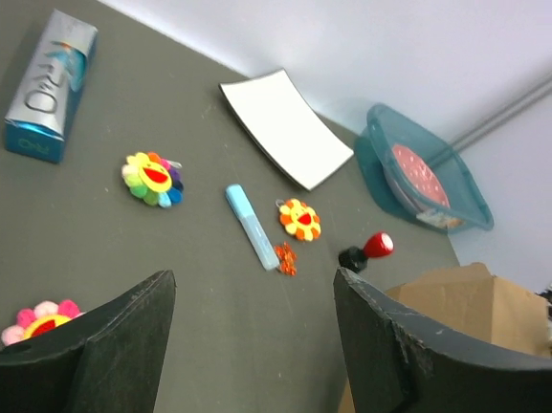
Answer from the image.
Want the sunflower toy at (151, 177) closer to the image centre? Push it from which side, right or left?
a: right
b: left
b
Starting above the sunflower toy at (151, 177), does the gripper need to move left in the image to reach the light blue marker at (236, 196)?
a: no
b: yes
a
